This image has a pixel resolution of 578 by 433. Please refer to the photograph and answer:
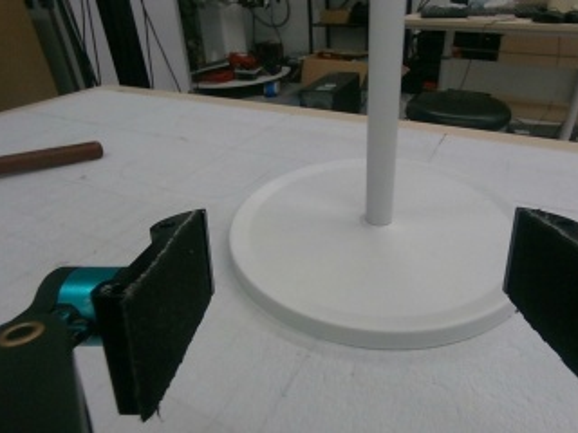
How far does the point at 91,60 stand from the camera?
1.407 metres

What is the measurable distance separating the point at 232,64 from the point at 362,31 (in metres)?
1.091

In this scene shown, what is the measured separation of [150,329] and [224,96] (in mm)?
3275

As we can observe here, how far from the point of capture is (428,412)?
0.164 m

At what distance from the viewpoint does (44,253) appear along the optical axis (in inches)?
11.32

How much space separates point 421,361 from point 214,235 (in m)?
0.168

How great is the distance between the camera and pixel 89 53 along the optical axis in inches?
55.44

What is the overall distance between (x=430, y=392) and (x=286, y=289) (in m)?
0.089

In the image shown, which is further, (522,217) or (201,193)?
(201,193)

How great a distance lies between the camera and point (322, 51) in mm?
3131

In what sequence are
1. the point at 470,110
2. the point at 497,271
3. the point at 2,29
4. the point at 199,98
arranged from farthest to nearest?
the point at 2,29 > the point at 470,110 > the point at 199,98 > the point at 497,271

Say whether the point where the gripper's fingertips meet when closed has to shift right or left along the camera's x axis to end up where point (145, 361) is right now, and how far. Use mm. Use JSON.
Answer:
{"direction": "left", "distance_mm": 42}

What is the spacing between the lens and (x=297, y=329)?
0.210 m

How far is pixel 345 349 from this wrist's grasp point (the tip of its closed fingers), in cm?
10.5

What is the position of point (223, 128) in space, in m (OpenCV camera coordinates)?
(-0.080, -0.108, 0.492)

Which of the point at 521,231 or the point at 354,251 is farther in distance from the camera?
the point at 354,251

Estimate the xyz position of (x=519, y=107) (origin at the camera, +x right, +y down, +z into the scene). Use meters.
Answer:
(1.249, -0.594, 2.031)

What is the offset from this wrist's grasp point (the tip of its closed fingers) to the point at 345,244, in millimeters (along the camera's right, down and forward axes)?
(20, 12, 142)

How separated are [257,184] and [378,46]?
0.580 ft

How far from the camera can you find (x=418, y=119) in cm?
119.7

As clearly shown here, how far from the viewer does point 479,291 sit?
0.678 ft

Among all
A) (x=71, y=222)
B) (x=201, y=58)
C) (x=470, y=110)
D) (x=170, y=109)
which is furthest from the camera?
(x=201, y=58)

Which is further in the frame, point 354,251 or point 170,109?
point 170,109

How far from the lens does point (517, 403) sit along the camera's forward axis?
0.164 m

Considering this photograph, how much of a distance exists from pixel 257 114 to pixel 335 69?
2.342 m

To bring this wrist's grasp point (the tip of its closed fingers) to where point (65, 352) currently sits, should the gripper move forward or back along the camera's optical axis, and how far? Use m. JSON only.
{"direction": "back", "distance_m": 0.056}

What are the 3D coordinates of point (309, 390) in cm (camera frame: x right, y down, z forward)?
(1.0, 8.0, 17.9)
